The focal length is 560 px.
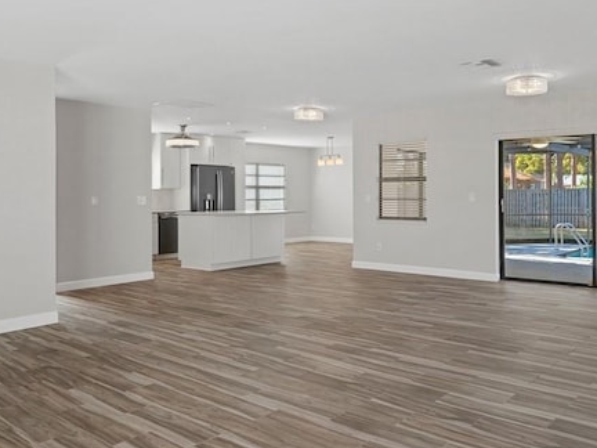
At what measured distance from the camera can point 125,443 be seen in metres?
2.74

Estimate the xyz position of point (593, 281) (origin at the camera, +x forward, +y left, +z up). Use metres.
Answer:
(7.05, -3.86, -0.75)

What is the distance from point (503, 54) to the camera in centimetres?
504

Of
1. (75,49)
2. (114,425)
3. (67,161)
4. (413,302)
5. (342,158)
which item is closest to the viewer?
(114,425)

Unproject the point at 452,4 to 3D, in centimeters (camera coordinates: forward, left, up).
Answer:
(377, -106, 150)

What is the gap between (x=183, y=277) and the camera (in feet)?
28.3

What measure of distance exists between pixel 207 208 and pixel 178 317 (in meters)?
6.81

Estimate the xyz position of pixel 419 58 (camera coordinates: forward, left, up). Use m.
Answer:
(5.25, -1.15, 1.57)

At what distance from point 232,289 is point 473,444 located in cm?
505

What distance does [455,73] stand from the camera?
232 inches

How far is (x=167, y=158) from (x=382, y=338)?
325 inches

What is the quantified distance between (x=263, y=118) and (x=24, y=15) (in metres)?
5.43

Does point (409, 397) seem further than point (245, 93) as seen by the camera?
No

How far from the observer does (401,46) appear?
4813 millimetres

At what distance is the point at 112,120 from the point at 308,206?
7991 millimetres

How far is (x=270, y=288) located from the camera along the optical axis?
7.43m

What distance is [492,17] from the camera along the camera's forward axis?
401 centimetres

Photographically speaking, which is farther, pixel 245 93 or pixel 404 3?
pixel 245 93

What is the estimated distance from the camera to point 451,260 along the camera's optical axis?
27.0 ft

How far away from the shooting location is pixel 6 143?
5247 mm

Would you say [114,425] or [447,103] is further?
[447,103]

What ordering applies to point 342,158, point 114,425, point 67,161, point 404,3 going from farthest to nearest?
1. point 342,158
2. point 67,161
3. point 404,3
4. point 114,425

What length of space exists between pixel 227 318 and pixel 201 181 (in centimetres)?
699
